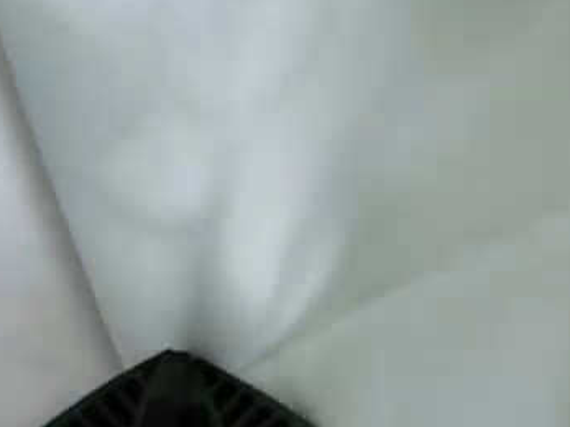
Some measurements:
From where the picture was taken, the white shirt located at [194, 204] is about 13 centimetres away.
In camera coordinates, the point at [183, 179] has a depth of 13 centimetres.
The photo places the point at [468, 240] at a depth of 13 centimetres.
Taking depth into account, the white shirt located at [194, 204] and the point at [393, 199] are 3 centimetres apart.
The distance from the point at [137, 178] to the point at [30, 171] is 2 centimetres.
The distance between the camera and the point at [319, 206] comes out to 13 centimetres.
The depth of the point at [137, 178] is 12 centimetres.
